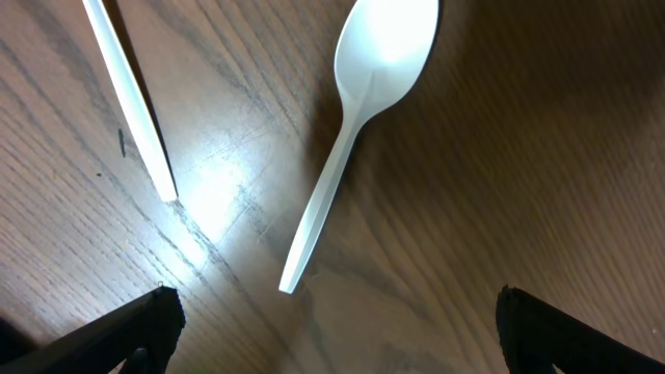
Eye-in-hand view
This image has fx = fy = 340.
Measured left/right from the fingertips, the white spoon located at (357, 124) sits 1.1 cm to the right.
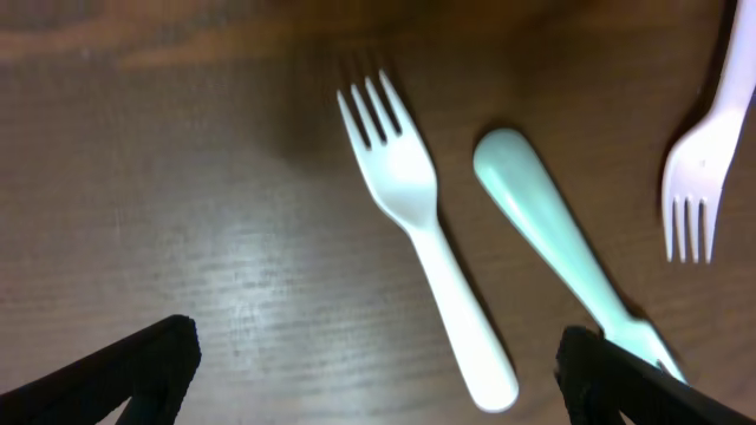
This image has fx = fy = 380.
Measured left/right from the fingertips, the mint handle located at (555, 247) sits 7.8 cm to the right.
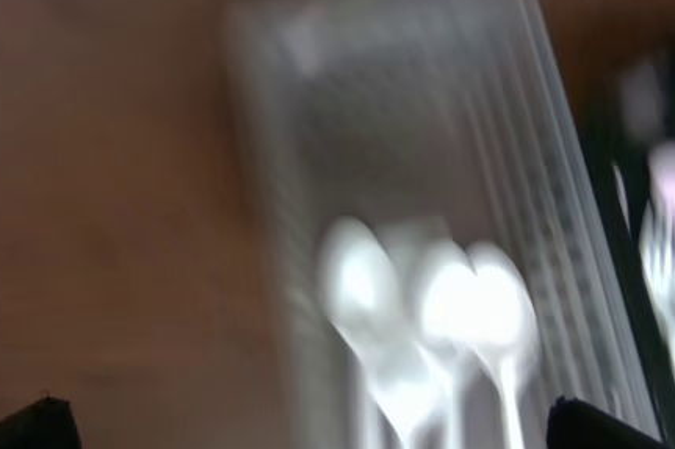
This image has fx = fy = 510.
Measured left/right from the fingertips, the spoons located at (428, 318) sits 6.9 cm to the right.
